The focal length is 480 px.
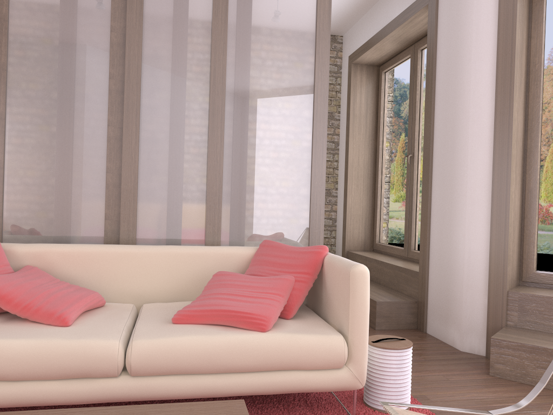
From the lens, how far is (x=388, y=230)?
18.1 ft

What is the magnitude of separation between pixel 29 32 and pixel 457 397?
3.31 meters

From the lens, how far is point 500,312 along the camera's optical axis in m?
3.30

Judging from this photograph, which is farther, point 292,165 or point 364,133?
point 364,133

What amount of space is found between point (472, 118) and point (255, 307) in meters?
2.23

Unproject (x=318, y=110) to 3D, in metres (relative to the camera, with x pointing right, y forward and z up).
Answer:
(0.29, 3.25, 0.66)

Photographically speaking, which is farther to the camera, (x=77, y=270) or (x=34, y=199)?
(x=34, y=199)

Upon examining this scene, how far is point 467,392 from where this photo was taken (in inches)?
106

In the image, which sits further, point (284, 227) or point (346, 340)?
point (284, 227)

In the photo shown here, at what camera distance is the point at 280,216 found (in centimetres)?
321

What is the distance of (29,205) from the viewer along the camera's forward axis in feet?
9.78

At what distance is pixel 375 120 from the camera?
5.89 meters

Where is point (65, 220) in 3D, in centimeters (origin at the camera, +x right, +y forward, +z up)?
(-133, 303, -8)

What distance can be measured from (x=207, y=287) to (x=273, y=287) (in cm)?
36

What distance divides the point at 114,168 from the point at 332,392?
6.22 ft

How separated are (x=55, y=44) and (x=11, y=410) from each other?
83.4 inches

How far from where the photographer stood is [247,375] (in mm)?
2131

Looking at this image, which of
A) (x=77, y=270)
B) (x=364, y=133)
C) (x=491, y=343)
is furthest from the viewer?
(x=364, y=133)

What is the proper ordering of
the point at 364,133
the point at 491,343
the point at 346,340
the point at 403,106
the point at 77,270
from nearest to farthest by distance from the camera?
the point at 346,340 → the point at 77,270 → the point at 491,343 → the point at 403,106 → the point at 364,133

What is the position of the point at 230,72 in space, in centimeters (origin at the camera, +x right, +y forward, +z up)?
(-30, 313, 89)

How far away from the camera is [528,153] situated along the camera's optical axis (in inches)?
139

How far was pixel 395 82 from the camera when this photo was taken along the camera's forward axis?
17.9 ft

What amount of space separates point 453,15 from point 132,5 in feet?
7.86
